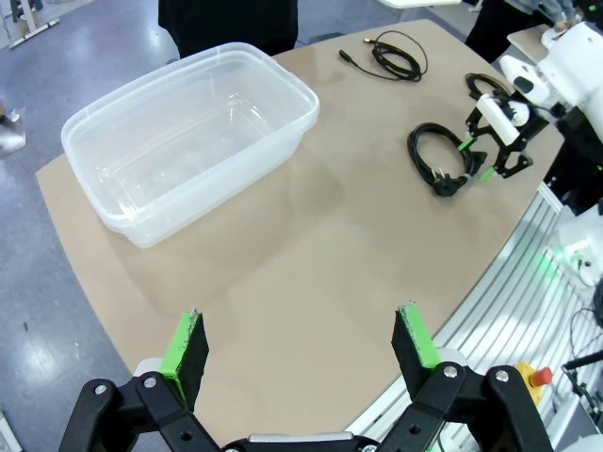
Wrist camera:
Query: From the camera, how far is the table near (363,132)? Tell me briefly.
Result: Estimated at 61.0 centimetres.
Query: depth check: point (178,418) beyond point (595,223)? True or false?
Result: false
Query: checking depth order, point (481,73) or point (469,272) nearer the camera? Tell me briefly.
Result: Going with point (469,272).
Query: Which one is more in the foreground, point (97,33) or point (94,213)? Tell me briefly.
Result: Looks like point (94,213).
Query: What distance is point (26,65) from the camera at? Tell me briefly.
Result: Roughly 173.2 centimetres.
